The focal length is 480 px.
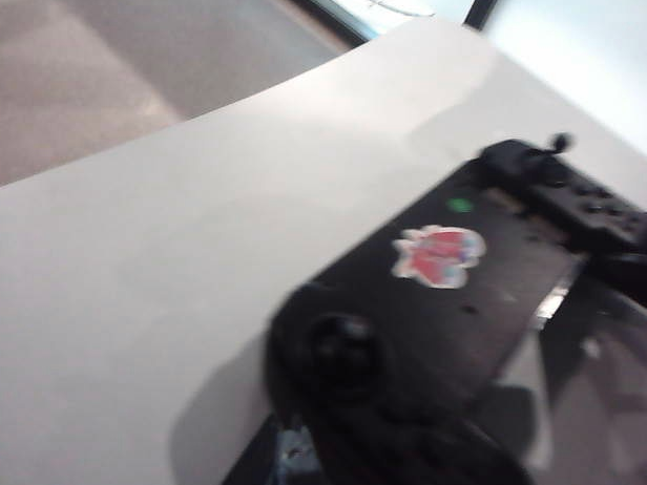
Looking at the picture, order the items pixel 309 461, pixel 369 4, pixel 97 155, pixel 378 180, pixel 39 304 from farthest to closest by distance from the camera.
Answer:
pixel 369 4 > pixel 378 180 > pixel 97 155 > pixel 39 304 > pixel 309 461

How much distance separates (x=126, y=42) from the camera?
4.664ft

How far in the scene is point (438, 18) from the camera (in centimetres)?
43.6

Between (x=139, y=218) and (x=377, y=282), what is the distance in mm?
117

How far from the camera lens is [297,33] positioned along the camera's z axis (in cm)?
169.5

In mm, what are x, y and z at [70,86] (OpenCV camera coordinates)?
(-657, -406, 1253)

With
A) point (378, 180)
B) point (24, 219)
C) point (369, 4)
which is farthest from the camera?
point (369, 4)

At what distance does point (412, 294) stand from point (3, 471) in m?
0.160

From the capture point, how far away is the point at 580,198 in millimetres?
254

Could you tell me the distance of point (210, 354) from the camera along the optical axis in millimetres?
197

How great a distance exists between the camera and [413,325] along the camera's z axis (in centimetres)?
19.5

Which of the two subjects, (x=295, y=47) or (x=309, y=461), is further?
(x=295, y=47)

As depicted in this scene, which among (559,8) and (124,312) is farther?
(559,8)

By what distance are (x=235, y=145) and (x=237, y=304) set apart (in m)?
0.104

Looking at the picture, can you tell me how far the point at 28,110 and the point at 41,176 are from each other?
114.2 cm

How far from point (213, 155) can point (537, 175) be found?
0.177 metres

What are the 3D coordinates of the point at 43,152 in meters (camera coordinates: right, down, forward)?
(-0.641, -0.206, 1.105)

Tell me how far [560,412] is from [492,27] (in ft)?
3.699

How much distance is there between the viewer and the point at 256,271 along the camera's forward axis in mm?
227

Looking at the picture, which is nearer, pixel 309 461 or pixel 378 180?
pixel 309 461

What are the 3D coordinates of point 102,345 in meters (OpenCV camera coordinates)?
(-0.087, 0.041, 0.189)

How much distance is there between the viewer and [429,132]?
32.6 cm

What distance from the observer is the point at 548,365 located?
23.6cm
